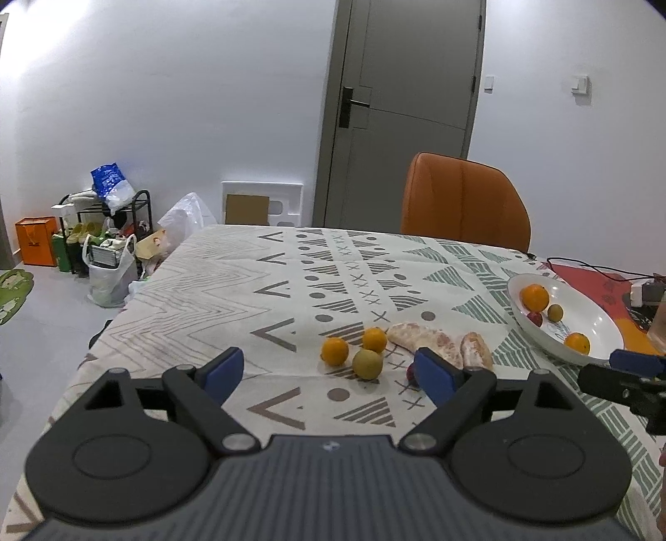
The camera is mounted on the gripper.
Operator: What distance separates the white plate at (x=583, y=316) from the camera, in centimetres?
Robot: 36.2 cm.
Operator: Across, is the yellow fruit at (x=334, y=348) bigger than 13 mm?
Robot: Yes.
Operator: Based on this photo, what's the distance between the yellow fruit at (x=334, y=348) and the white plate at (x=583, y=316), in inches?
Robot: 15.9 in.
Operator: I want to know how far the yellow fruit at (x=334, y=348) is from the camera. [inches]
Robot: 10.6 in.
